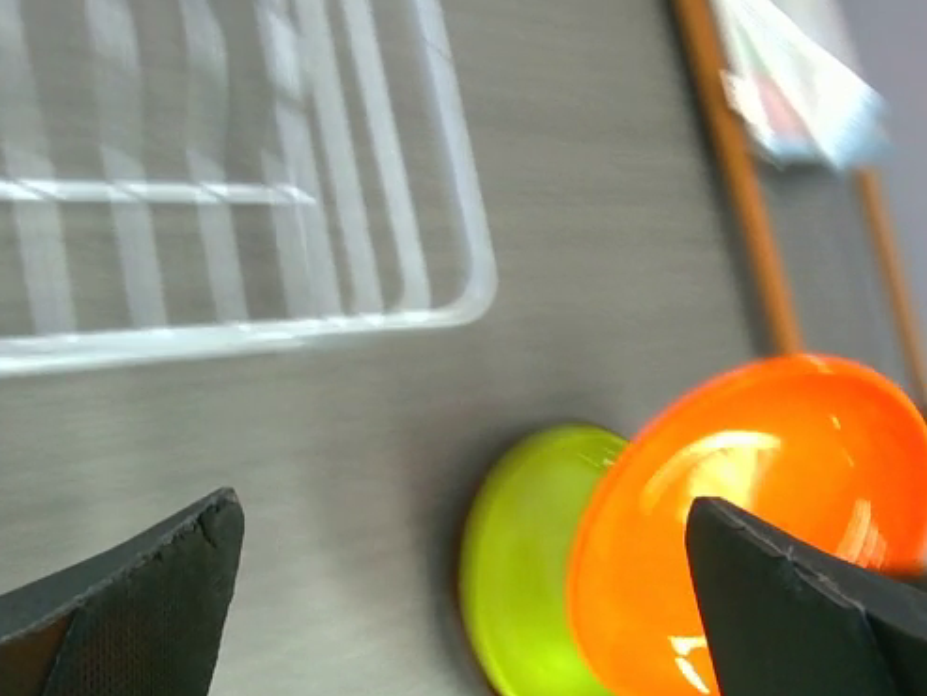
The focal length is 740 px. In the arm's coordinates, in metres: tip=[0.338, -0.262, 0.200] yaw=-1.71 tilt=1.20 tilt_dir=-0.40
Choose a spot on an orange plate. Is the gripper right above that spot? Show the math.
Orange plate: at (811, 441)
Spot straight below the gripper: (230, 558)
Error right in the image: about 0.175 m
Error up in the image: about 0.041 m
Image right, in the arm's axes = (cos(yaw), sin(yaw)) = (cos(-1.71), sin(-1.71)) = (-0.139, -0.990)
Image up, in the arm's axes = (-sin(yaw), cos(yaw)) = (0.990, -0.139)
Move = error right * image right + error up * image up = 0.175 * (-0.139, -0.990) + 0.041 * (0.990, -0.139) = (0.016, -0.179) m
Goal = tip + move = (0.338, -0.262) + (0.016, -0.179) = (0.354, -0.441) m
Distance to move = sqrt(0.016^2 + (-0.179)^2) = 0.180 m
Lined up (within 0.02 m)? 0.180 >= 0.02, so no
